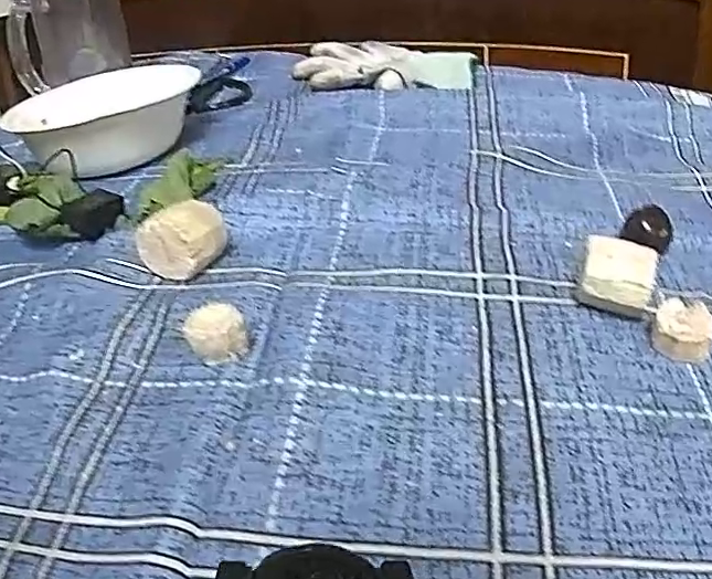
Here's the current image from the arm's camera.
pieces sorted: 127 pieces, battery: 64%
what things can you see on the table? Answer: white bowl, clear jug, green leaves, glove, pale chunky pieces, dark round thing
What's the distance from my viewpoint to the blue plaid tablecloth near column 701, row 481? Answer: Judging by eye, the blue plaid tablecloth near column 701, row 481 is 0.188 m from the camera.
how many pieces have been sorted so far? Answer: 127 pieces have been sorted so far.
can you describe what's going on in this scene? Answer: a table covered with a blue cloth with white lines has several pale, chunky pieces spread across it, with a dark round thing next to one on the right. on the left there's a white bowl, a clear jug and some green leaves, and a pale glove lies towards the back. dark wood shows behind the table.
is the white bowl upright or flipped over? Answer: it's sitting upright with its open side up.
